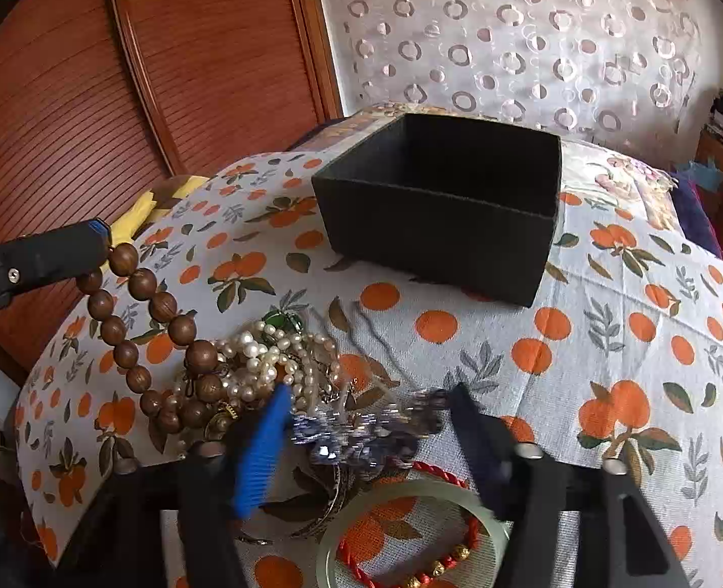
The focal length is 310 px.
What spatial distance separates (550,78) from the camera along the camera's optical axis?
123.3 centimetres

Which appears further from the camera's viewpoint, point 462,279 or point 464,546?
point 462,279

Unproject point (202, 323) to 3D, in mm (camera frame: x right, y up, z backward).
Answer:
(-103, -18, -184)

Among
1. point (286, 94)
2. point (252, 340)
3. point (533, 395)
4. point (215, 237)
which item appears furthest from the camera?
point (286, 94)

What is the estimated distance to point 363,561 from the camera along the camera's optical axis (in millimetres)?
84

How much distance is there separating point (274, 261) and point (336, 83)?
228.6cm

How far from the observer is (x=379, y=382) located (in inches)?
5.40

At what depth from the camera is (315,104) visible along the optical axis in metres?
1.134

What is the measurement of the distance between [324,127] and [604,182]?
1.042 metres

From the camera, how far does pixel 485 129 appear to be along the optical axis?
198mm

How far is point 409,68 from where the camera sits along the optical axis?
1634 millimetres

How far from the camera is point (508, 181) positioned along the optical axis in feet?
0.692

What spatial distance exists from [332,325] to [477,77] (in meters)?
2.010

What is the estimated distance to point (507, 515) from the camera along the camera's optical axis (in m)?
0.057

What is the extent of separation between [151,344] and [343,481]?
6.45 inches

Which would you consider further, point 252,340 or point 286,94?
point 286,94

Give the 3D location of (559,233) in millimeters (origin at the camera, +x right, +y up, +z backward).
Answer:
(138, 44, -183)

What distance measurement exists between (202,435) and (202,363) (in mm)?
45

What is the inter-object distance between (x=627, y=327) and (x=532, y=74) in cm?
193.7

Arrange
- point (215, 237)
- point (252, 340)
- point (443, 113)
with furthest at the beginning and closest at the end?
point (443, 113)
point (215, 237)
point (252, 340)

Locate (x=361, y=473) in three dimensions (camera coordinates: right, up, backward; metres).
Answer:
(0.000, -0.070, -0.108)

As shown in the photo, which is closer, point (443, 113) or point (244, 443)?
point (244, 443)

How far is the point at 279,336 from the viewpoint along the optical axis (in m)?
0.154
